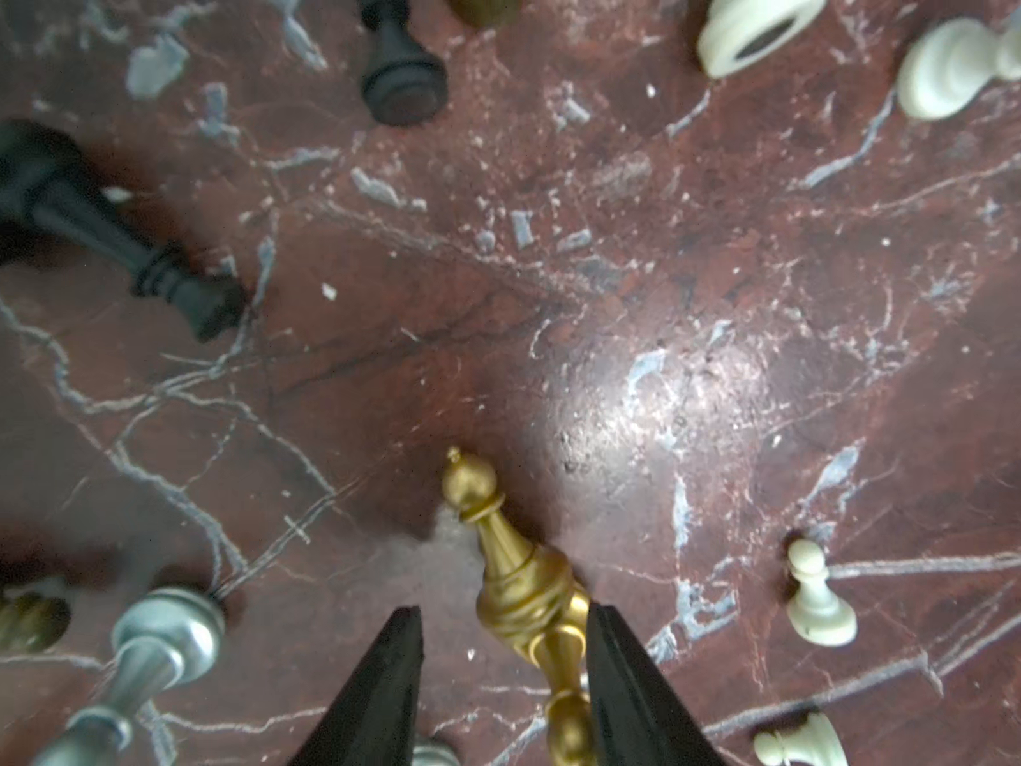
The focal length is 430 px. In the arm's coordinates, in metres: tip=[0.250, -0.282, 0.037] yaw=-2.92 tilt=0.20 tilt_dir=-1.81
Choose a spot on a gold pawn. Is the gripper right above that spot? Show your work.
Gold pawn: at (531, 597)
Going straight down, the gripper lands at: (501, 601)
Offset right in the image ~ 0.007 m
Offset up in the image ~ 0.001 m
Image right, in the arm's axes = (cos(yaw), sin(yaw)) = (cos(-2.92), sin(-2.92)) = (-0.976, -0.220)
Image up, in the arm's axes = (-sin(yaw), cos(yaw)) = (0.220, -0.976)
Move = offset right * image right + offset up * image up = 0.007 * (-0.976, -0.220) + 0.001 * (0.220, -0.976) = (-0.007, -0.003) m
New position = tip + move = (0.250, -0.282) + (-0.007, -0.003) = (0.243, -0.285) m
Distance to move = sqrt((-0.007)**2 + (-0.003)**2) = 0.008 m
Lined up (within 0.02 m)? 0.008 < 0.02, so yes
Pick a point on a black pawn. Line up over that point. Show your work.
Black pawn: at (404, 86)
Going straight down, the gripper lands at: (501, 601)
Offset right in the image ~ -0.015 m
Offset up in the image ~ 0.100 m
Image right, in the arm's axes = (cos(yaw), sin(yaw)) = (cos(-2.92), sin(-2.92)) = (-0.976, -0.220)
Image up, in the arm's axes = (-sin(yaw), cos(yaw)) = (0.220, -0.976)
Move = offset right * image right + offset up * image up = -0.015 * (-0.976, -0.220) + 0.100 * (0.220, -0.976) = (0.037, -0.094) m
New position = tip + move = (0.250, -0.282) + (0.037, -0.094) = (0.287, -0.376) m
Distance to move = sqrt(0.037**2 + (-0.094)**2) = 0.101 m
Lined up before the move (within 0.02 m)? 0.101 >= 0.02, so no
